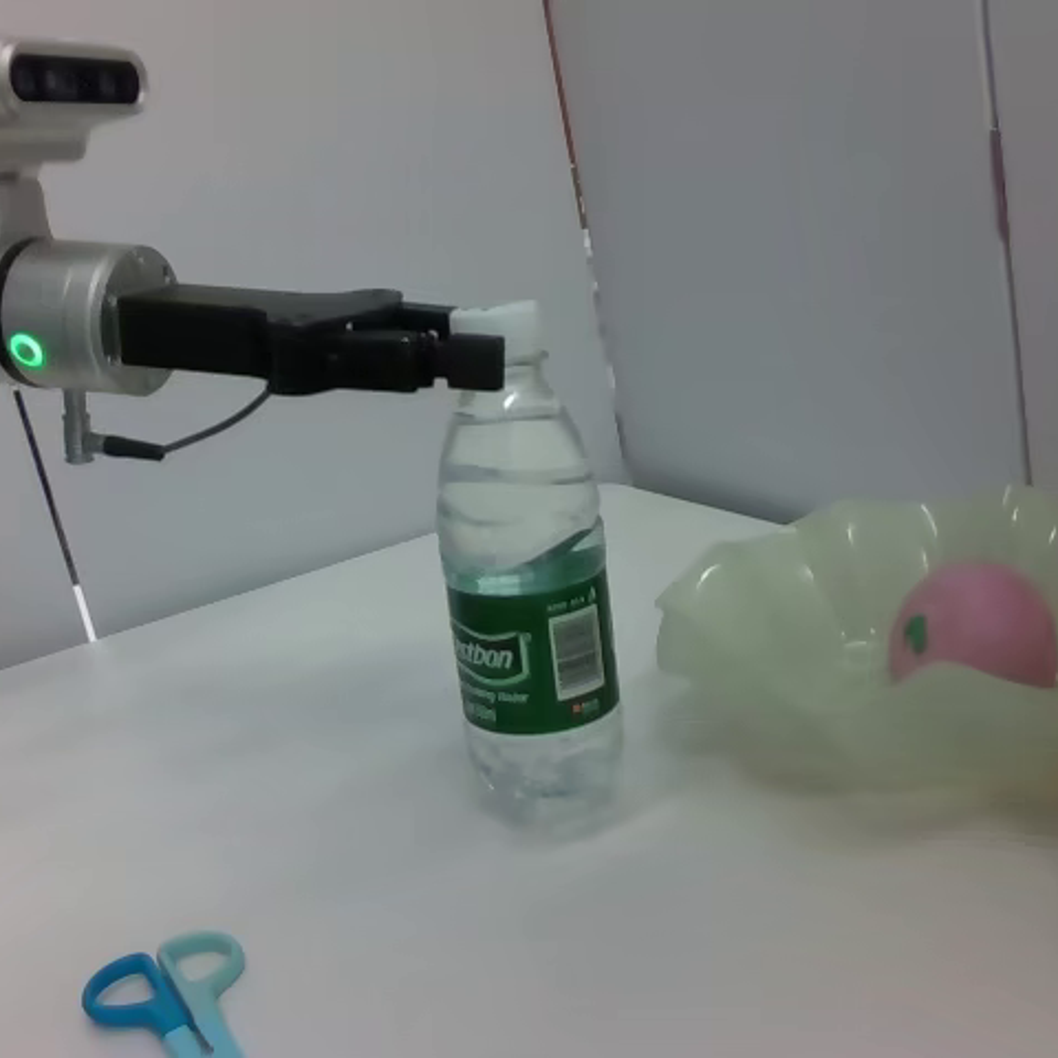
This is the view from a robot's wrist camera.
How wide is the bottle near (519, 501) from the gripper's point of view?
~0.059 meters

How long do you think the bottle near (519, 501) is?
~0.192 meters

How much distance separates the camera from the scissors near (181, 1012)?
~0.423 meters

